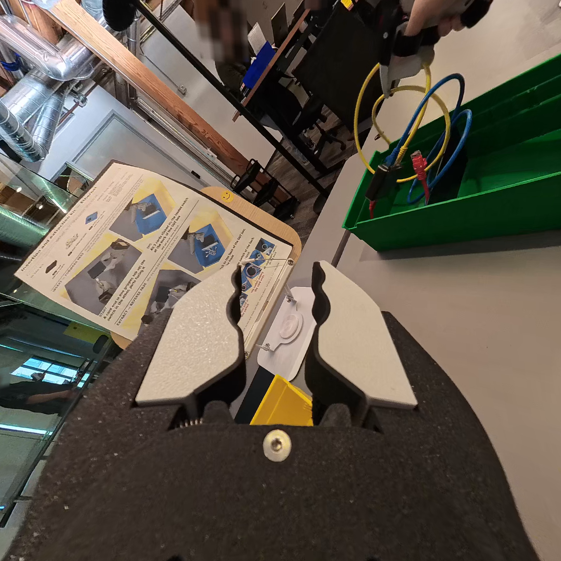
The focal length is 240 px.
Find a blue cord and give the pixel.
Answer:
[462,86]

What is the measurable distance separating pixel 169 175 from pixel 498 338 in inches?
172.21

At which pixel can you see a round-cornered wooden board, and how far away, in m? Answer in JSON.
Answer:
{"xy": [269, 218], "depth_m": 0.484}

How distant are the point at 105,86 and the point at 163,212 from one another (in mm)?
4623

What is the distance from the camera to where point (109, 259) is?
0.406 m

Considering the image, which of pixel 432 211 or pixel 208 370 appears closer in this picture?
pixel 208 370

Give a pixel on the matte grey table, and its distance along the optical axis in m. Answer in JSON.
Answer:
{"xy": [455, 364], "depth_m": 0.297}

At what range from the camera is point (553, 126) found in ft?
1.140

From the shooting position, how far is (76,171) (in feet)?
10.189

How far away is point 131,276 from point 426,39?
1.871 feet

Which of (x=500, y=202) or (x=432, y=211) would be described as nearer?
(x=500, y=202)

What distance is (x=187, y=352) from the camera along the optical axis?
7.4cm

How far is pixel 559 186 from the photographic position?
0.779ft

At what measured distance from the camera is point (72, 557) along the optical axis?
0.036 metres

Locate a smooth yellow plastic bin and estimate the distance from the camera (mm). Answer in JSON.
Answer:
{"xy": [282, 403], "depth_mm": 383}

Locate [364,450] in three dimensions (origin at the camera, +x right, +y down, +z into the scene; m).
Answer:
(0.017, 0.035, 0.049)

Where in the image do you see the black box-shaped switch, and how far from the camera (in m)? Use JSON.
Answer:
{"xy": [380, 182], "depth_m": 0.400}

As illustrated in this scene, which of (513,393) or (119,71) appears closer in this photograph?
(513,393)

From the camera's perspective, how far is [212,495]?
0.139ft

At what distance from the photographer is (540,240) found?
29.9cm

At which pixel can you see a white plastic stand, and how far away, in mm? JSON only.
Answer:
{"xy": [285, 330], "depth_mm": 573}

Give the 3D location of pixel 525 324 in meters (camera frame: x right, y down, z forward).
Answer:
(0.279, 0.050, 0.268)
